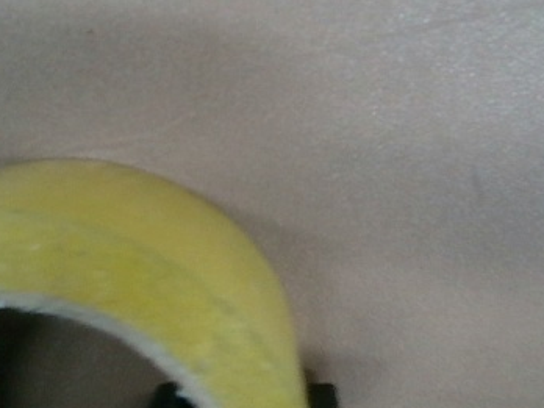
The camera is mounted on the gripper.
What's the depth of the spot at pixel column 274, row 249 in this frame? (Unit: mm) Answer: Around 147mm.
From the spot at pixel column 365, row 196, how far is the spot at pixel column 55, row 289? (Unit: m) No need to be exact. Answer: Around 0.07m.
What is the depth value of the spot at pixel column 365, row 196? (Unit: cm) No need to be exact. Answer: Around 14cm.
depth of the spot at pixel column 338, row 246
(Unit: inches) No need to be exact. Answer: Around 6in.
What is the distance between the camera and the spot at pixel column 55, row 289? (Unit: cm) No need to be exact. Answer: Around 10cm.
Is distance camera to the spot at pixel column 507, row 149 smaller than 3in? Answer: No.
